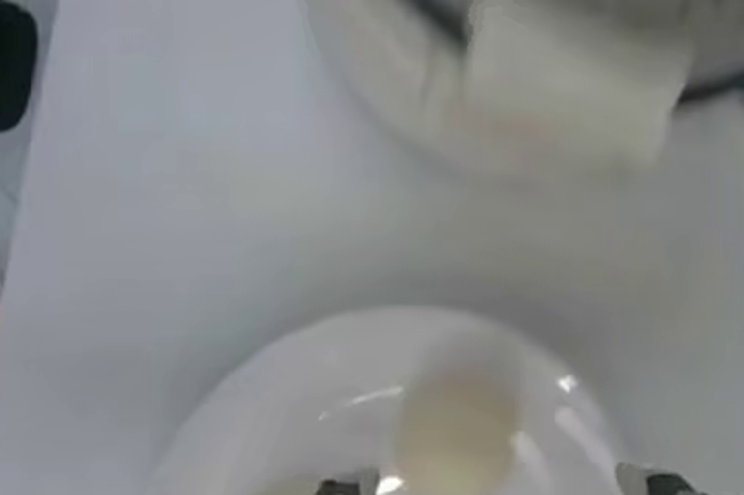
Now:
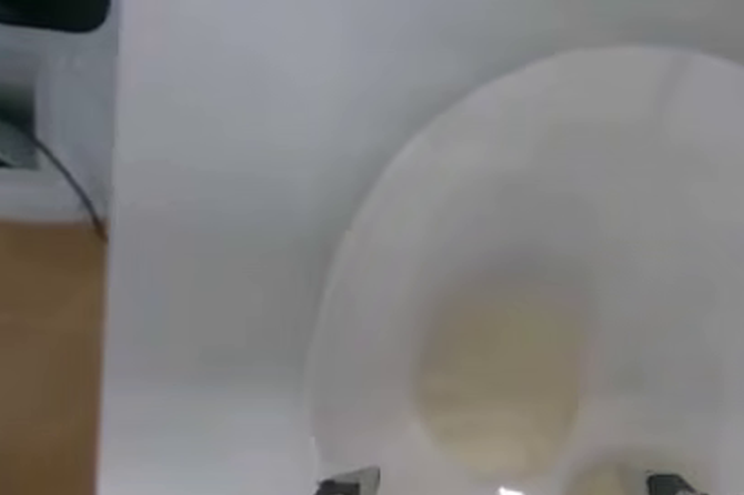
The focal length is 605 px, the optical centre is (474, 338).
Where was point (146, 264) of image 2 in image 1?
[6, 444]
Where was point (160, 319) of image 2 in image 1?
[12, 488]
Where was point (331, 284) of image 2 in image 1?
[160, 469]
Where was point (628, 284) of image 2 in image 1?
[401, 474]
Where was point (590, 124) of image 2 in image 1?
[377, 357]
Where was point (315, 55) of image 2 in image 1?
[168, 288]
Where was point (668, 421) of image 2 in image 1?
out of view
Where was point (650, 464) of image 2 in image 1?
out of view
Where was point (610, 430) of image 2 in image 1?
out of view
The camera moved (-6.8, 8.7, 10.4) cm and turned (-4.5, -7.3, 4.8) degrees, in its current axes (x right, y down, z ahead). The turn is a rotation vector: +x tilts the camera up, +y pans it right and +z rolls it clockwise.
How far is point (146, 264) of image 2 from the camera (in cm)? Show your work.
In image 1: (6, 444)
Lens distortion: small
Corrected for the turn = (6, 444) rotated by (4.5, 7.3, -4.8) degrees = (131, 421)
Shift in y = 421 - 264 = 157 px
Pixels from centre = 421 - 338 = 83 px
Depth = (focal length * move down - pixels from centre * move ahead) / shift = (605 * 8.7 - 83 * 10.4) / 157 = (5263.5 - 863.2) / 157 = 4400.3 / 157 = 28.0 cm
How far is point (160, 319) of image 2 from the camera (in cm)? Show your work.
In image 1: (12, 488)
Lens distortion: small
Corrected for the turn = (12, 488) rotated by (4.5, 7.3, -4.8) degrees = (141, 460)
Shift in y = 460 - 319 = 141 px
Pixels from centre = 460 - 338 = 122 px
Depth = (focal length * move down - pixels from centre * move ahead) / shift = (605 * 8.7 - 122 * 10.4) / 141 = (5263.5 - 1268.8) / 141 = 3994.7 / 141 = 28.3 cm
